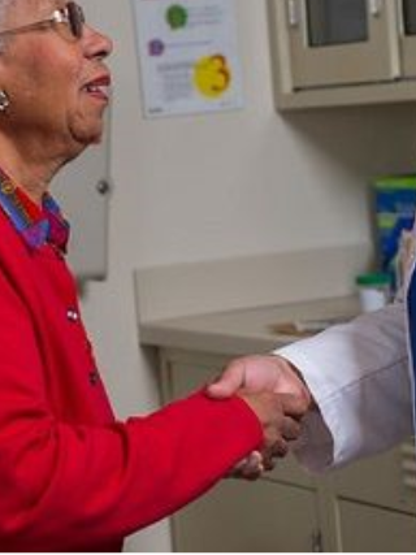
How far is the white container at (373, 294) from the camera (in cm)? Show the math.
Edges: (373, 271), (373, 311)
Real span ≈ 7.9 cm
Apparent span = 311 − 271 = 40 px
Focal length ≈ 1770 px
Depth = focal length × real span / apparent span = 1770 × 7.9 / 40 = 349.6 cm
